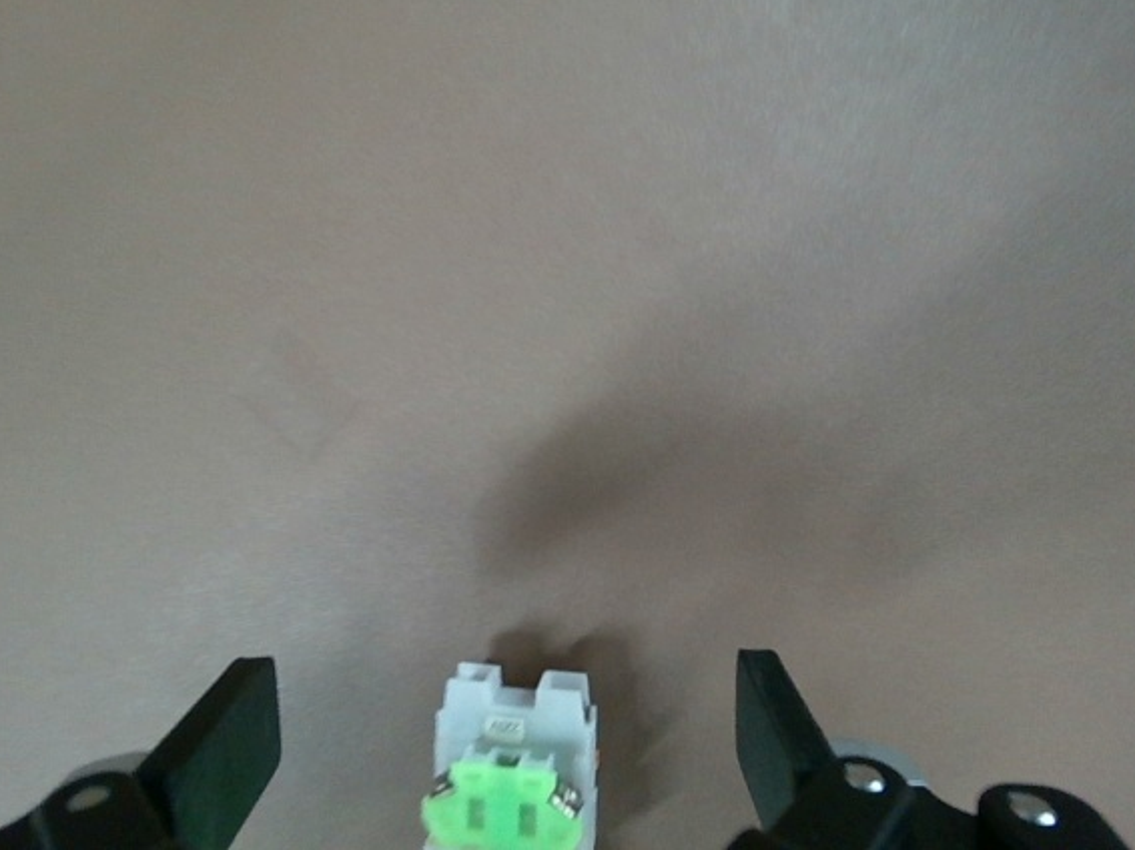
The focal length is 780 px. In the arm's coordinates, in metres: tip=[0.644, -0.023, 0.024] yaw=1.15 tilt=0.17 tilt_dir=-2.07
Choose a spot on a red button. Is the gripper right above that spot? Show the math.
Red button: pixel (512, 774)
Going straight down, the gripper lands at: (542, 616)
Gap right in the image ~ -0.002 m
Gap up in the image ~ -0.027 m
Image right, in the arm's axes = (cos(yaw), sin(yaw)) = (cos(1.15), sin(1.15)) = (0.408, 0.913)
Image up, in the arm's axes = (-sin(yaw), cos(yaw)) = (-0.913, 0.408)
Move = gap right * image right + gap up * image up = -0.002 * (0.408, 0.913) + (-0.027) * (-0.913, 0.408) = (0.024, -0.013) m
New position = tip + move = (0.644, -0.023) + (0.024, -0.013) = (0.668, -0.036) m
Length of the move = sqrt(0.024**2 + (-0.013)**2) = 0.027 m
Lined up (within 0.02 m)? 0.027 >= 0.02, so no
